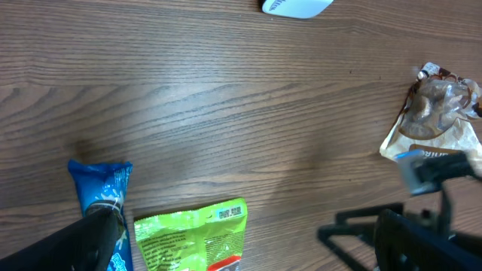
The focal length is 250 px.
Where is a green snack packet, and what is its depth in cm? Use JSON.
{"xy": [190, 240], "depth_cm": 29.8}
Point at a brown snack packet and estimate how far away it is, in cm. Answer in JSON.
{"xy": [432, 129], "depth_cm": 39.6}
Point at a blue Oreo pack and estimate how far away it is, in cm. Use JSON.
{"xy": [101, 179], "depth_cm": 25.0}
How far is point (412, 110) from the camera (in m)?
0.44
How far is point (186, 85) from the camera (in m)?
0.30
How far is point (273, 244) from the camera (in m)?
0.37
